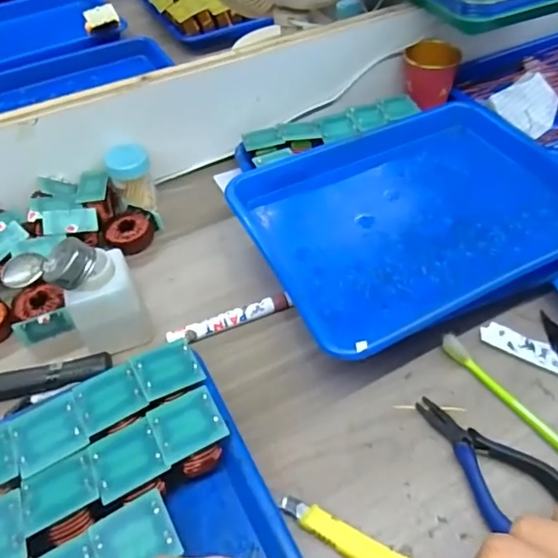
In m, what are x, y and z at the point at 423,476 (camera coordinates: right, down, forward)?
(0.108, 0.146, 0.397)

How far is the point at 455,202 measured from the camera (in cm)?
54.6

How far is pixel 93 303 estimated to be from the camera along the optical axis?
16.79 inches

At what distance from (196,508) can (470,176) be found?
0.434 m

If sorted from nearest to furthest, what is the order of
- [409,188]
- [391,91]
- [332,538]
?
[332,538] < [409,188] < [391,91]

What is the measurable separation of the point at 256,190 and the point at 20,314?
257 mm

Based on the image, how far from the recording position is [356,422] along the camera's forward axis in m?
0.427

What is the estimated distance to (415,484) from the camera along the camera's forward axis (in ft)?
1.292

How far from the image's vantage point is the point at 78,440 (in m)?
0.384

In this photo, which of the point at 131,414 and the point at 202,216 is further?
the point at 202,216

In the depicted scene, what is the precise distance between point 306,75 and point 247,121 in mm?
100

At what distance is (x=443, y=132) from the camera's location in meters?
0.611

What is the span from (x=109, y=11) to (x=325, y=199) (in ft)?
1.972

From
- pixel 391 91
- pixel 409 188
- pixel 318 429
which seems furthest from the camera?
pixel 391 91

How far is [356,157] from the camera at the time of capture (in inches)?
23.12

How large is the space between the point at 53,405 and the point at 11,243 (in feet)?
0.643

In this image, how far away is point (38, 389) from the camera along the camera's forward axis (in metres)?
0.457

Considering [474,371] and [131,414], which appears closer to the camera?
[131,414]

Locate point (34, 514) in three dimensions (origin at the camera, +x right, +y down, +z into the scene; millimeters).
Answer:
(-158, 151, 352)

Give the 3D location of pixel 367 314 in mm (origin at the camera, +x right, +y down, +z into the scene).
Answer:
(77, 30, 451)

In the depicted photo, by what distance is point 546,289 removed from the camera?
494 mm

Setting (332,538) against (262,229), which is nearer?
(332,538)

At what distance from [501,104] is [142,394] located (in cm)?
55.7
